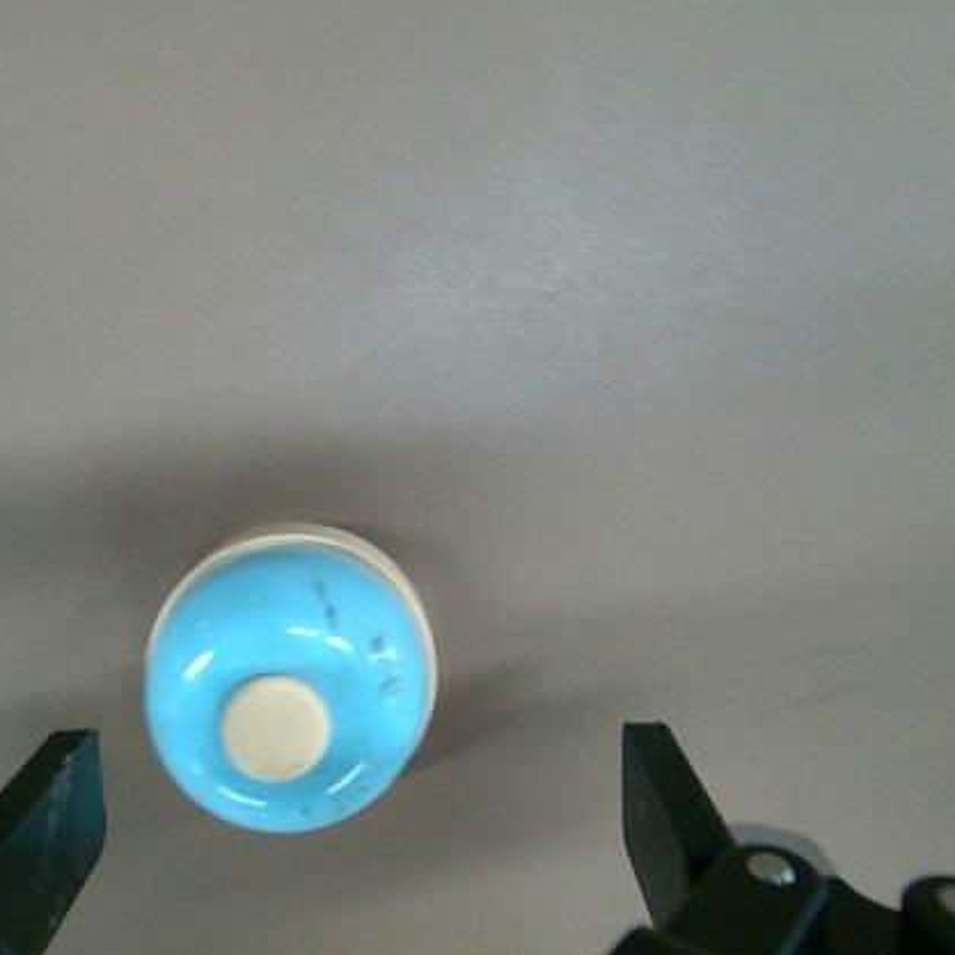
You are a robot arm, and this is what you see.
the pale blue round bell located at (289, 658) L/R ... Left
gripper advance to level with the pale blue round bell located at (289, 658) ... 0.007 m
